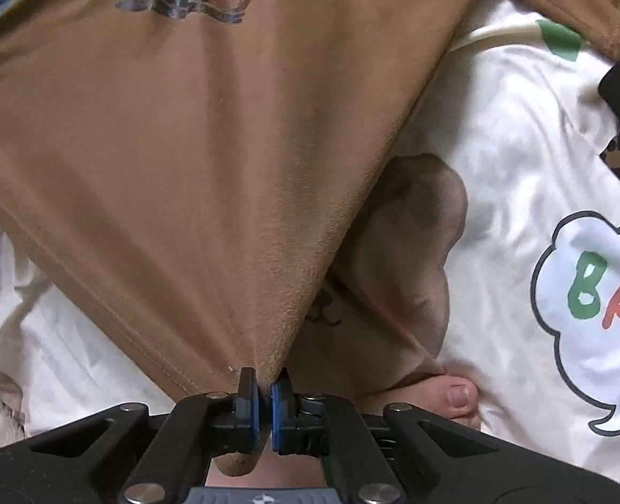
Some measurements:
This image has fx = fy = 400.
**I want to know how far the spot at 318,303 is from the camera. Measure in millimetres.**
249 millimeters

**I want to know how far the spot at 353,324 is from the camera. Measure in millimetres.**
245 millimeters

**I want to know how far the spot at 429,242 is from the camera. Measure in millimetres.**
240 millimeters

**I want to know how far the spot at 459,371 is from the camera. Measure in millimetres.**
223 millimeters

